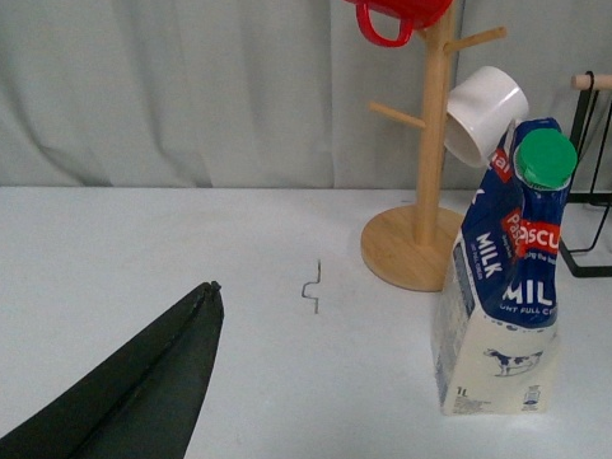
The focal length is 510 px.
Q1. how wide would u say the green cap at (545, 157) is
No need to be exact.
A1. About 0.03 m, judging by the image.

Q2. From this vantage point, how far off is the green cap at (545, 157)? No need to be exact.
A2. Roughly 0.26 m from the viewpoint.

